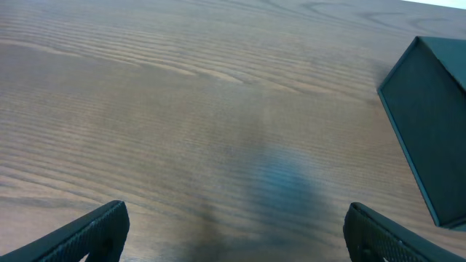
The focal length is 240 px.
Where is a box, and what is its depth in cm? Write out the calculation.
Location: (421, 89)
Opposite edges: (422, 37), (422, 194)
Size in pixels = 194 - 37 = 157 px
Actual size: about 16.3 cm
Distance from the camera = focal length * actual size / size in pixels = 240 * 16.3 / 157 = 24.9 cm
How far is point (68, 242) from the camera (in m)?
0.06
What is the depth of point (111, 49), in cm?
33.3
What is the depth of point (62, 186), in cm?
21.1
